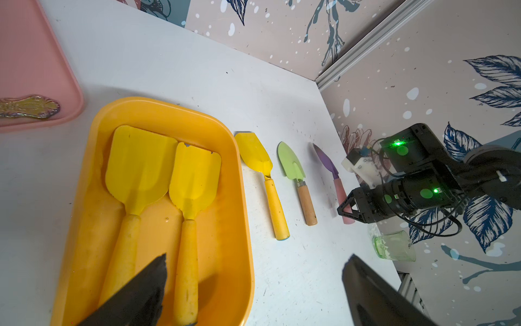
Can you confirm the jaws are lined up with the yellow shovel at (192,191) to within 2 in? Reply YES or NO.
NO
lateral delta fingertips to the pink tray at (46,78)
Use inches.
9.7 in left
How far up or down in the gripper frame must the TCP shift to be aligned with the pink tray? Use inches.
2.8 in up
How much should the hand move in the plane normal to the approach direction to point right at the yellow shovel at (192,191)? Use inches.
3.6 in left, 2.6 in down
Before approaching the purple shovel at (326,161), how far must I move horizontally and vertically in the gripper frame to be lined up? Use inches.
7.5 in right, 5.6 in down
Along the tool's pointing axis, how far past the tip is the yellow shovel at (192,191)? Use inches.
5.8 in
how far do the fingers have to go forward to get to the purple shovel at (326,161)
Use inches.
15.0 in
